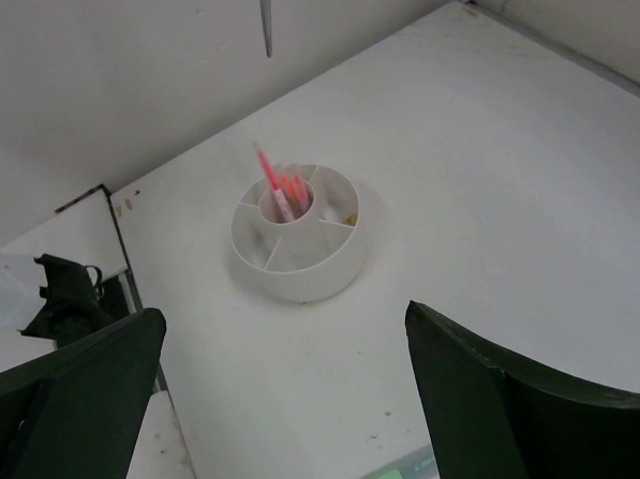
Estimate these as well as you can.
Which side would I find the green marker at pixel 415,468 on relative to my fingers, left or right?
Right, as far as I can tell.
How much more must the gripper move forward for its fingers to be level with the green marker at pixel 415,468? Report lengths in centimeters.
About 1.8 cm, forward only.
